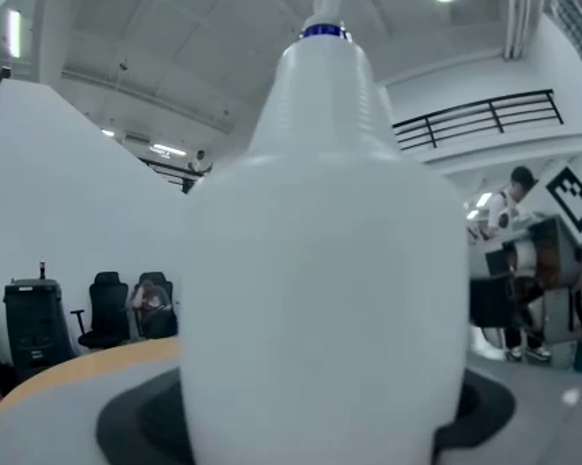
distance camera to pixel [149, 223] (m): 2.36
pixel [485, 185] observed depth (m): 2.96
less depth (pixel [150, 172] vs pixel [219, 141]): pixel [150, 172]
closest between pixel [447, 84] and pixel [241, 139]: pixel [447, 84]
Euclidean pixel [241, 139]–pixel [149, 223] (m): 3.58
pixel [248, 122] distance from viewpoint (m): 4.93
